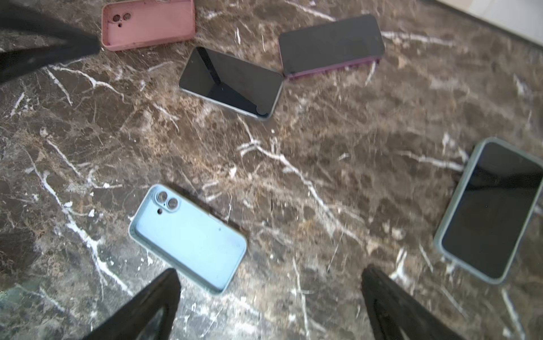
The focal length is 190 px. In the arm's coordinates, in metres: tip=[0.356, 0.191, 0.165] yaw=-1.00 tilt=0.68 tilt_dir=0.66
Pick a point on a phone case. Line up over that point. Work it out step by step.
Phone case: at (495, 281)
Going straight down, the gripper lands at: (278, 237)
Error right in the image ≈ 0.244 m
Error up in the image ≈ -0.042 m
Image right, in the arm's axes = (cos(yaw), sin(yaw)) = (cos(-1.00), sin(-1.00)) = (0.540, -0.841)
Image up, in the arm's axes = (-sin(yaw), cos(yaw)) = (0.841, 0.540)
Move = error right · image right + error up · image up = 0.244 · (0.540, -0.841) + (-0.042) · (0.841, 0.540) = (0.096, -0.228) m
New position = tip + move = (0.356, 0.191) + (0.096, -0.228) = (0.452, -0.037) m
Length of the move = √(0.096² + (-0.228)²) = 0.247 m
Lined up before moving (within 0.02 m)? 0.247 ≥ 0.02, so no
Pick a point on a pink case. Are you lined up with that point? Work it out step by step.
Pink case: at (140, 23)
Going straight down, the gripper lands at: (278, 237)
Error right in the image ≈ -0.222 m
Error up in the image ≈ 0.314 m
Image right, in the arm's axes = (cos(yaw), sin(yaw)) = (cos(-1.00), sin(-1.00)) = (0.540, -0.841)
Image up, in the arm's axes = (-sin(yaw), cos(yaw)) = (0.841, 0.540)
Move = error right · image right + error up · image up = -0.222 · (0.540, -0.841) + 0.314 · (0.841, 0.540) = (0.144, 0.356) m
New position = tip + move = (0.356, 0.191) + (0.144, 0.356) = (0.500, 0.547) m
Length of the move = √(0.144² + 0.356²) = 0.384 m
Lined up (within 0.02 m)? 0.384 ≥ 0.02, so no
